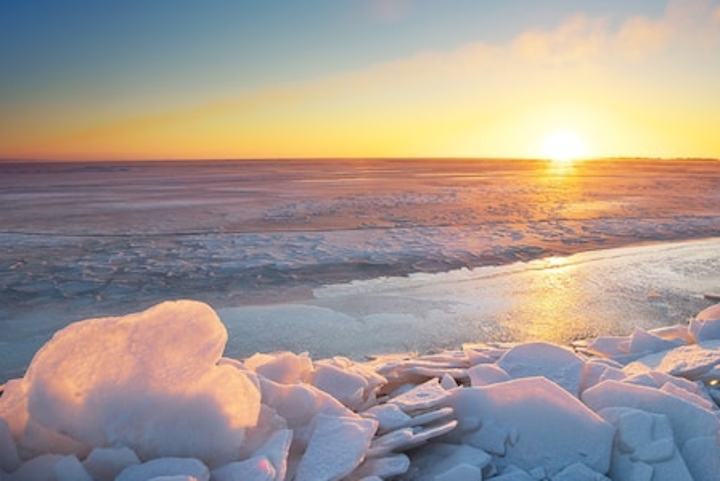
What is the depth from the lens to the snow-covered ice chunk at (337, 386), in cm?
235.9
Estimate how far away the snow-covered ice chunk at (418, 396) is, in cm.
228.7
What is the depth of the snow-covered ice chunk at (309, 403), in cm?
208.8
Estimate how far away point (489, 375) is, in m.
2.496
